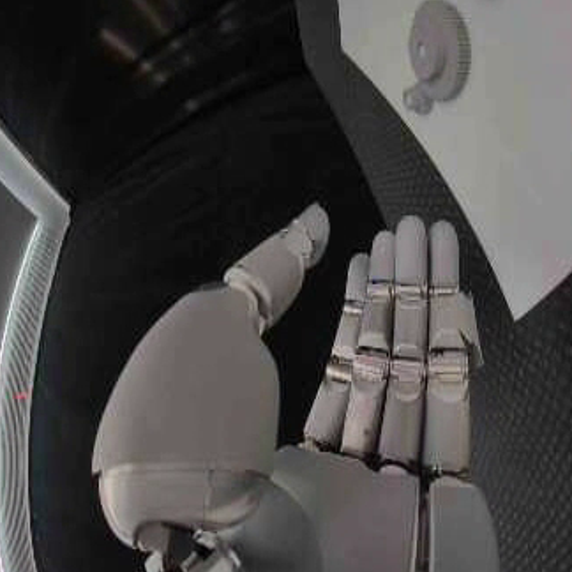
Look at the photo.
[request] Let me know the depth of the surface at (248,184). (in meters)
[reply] roughly 0.91 meters
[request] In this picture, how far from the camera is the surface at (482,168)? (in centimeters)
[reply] roughly 13 centimeters
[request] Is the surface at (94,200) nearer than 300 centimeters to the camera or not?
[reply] yes
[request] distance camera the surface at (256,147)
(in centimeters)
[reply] roughly 97 centimeters
